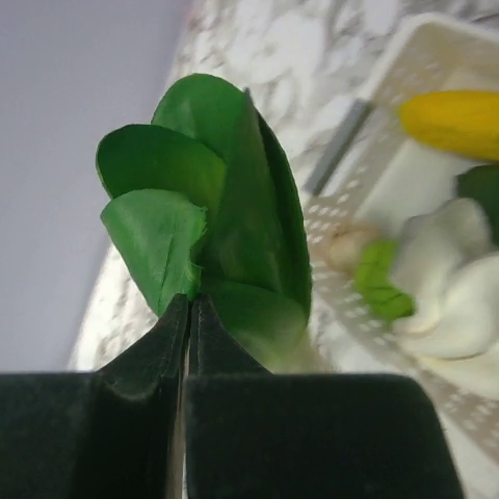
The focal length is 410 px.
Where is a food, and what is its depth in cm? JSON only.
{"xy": [468, 124], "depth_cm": 27.6}
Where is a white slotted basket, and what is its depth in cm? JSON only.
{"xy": [391, 179], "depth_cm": 35.7}
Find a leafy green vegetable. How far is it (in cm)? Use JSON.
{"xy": [156, 228], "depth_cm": 16.8}
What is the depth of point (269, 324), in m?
0.167
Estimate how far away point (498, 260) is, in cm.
23.8
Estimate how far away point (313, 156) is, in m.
0.423
